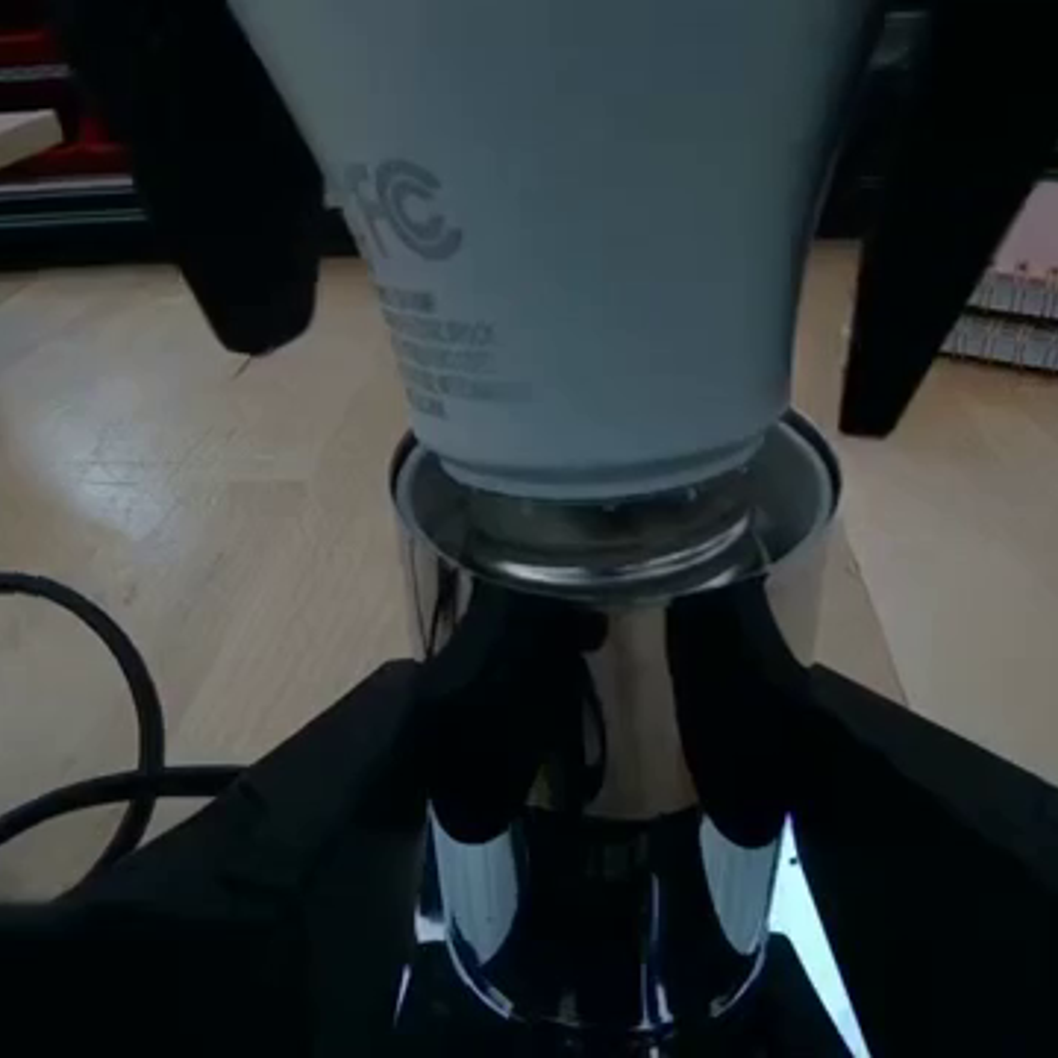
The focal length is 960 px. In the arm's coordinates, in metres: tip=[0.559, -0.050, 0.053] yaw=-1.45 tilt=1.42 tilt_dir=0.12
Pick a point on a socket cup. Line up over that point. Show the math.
Socket cup: at (612, 692)
Going straight down, the gripper lands at: (604, 936)
Offset right in the picture ≈ 0.000 m
Offset up in the picture ≈ -0.018 m (measured in the arm's xy plane; from this camera angle, the point appears above the landing spot)
Picture right, in the arm's axes = (cos(yaw), sin(yaw)) = (cos(-1.45), sin(-1.45)) = (0.121, -0.993)
Picture up, in the arm's axes = (-sin(yaw), cos(yaw)) = (0.993, 0.121)
Move = offset right × picture right + offset up × picture up = 0.000 × (0.121, -0.993) + (-0.018) × (0.993, 0.121) = (-0.018, -0.002) m
New position = tip + move = (0.559, -0.050) + (-0.018, -0.002) = (0.541, -0.052) m
Length of the move = √((-0.018)² + (-0.002)²) = 0.018 m
Lined up already (within 0.02 m)? 0.018 < 0.02, so yes
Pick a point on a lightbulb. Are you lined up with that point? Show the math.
Lightbulb: at (553, 248)
Going straight down, the gripper lands at: (604, 936)
Offset right in the picture ≈ -0.004 m
Offset up in the picture ≈ -0.019 m (measured in the arm's xy plane; from this camera angle, the point appears above the landing spot)
Picture right, in the arm's axes = (cos(yaw), sin(yaw)) = (cos(-1.45), sin(-1.45)) = (0.121, -0.993)
Picture up, in the arm's axes = (-sin(yaw), cos(yaw)) = (0.993, 0.121)
Move = offset right × picture right + offset up × picture up = -0.004 × (0.121, -0.993) + (-0.019) × (0.993, 0.121) = (-0.019, 0.002) m
New position = tip + move = (0.559, -0.050) + (-0.019, 0.002) = (0.540, -0.048) m
Length of the move = √((-0.019)² + 0.002²) = 0.019 m
Lined up (within 0.02 m)? 0.019 < 0.02, so yes
